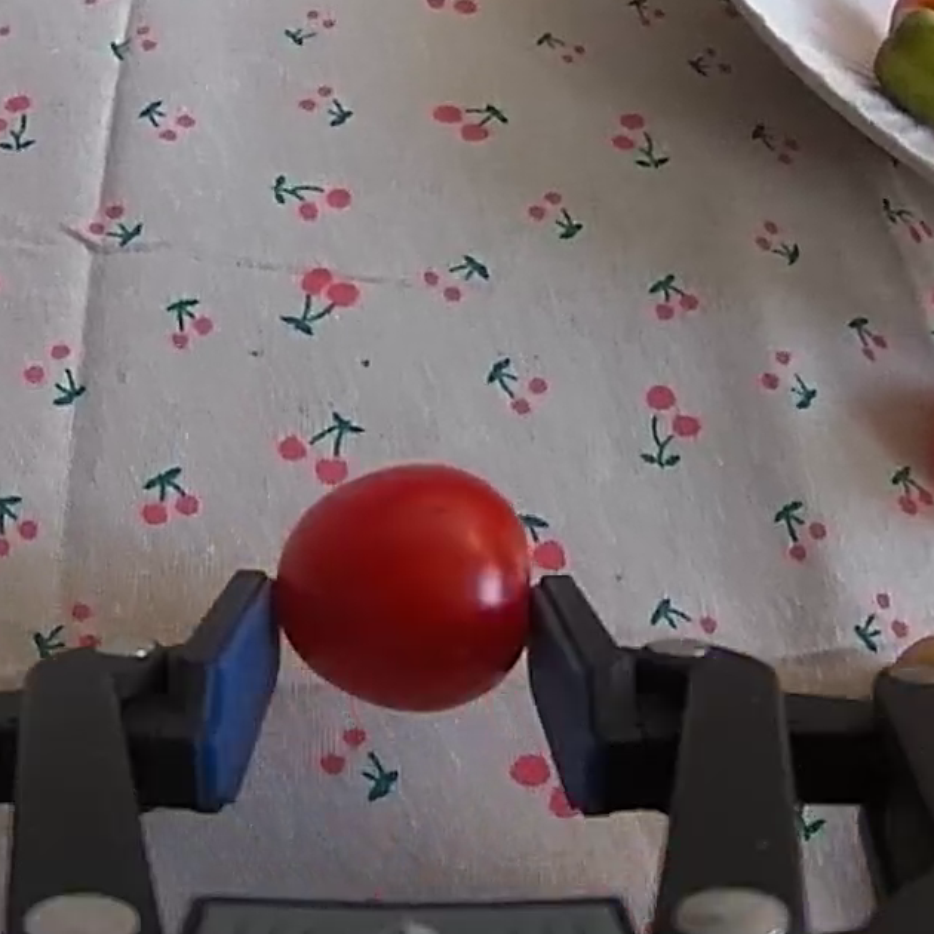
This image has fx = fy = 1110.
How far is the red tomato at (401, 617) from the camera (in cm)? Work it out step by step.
Actual size ~ 3.3 cm
Edges: (401, 466), (401, 709)
Size in pixels = 709 - 466 = 243 px
Depth = focal length * actual size / size in pixels = 1110 * 3.3 / 243 = 15.1 cm
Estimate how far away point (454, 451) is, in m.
0.22
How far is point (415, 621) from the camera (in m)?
0.14
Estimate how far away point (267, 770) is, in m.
0.17
